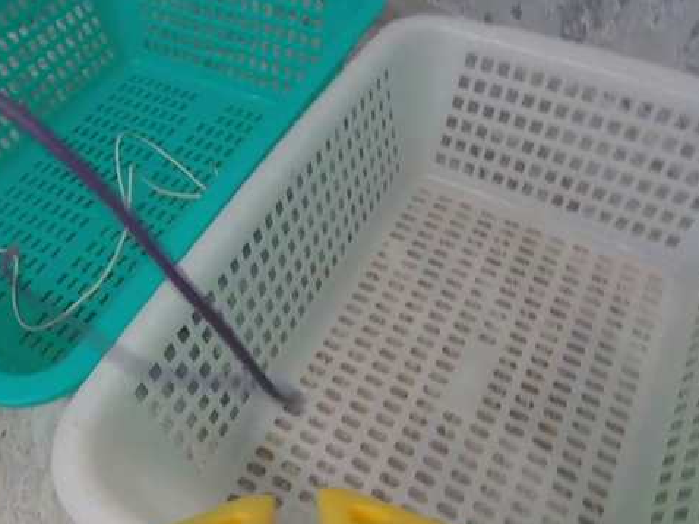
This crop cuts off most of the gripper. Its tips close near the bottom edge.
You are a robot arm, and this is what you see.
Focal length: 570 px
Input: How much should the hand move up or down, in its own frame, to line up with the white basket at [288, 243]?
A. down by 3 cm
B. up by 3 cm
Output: A
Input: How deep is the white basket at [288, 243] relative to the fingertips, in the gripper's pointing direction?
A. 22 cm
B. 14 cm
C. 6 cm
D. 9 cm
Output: A
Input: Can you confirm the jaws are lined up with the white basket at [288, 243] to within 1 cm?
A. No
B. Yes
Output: A
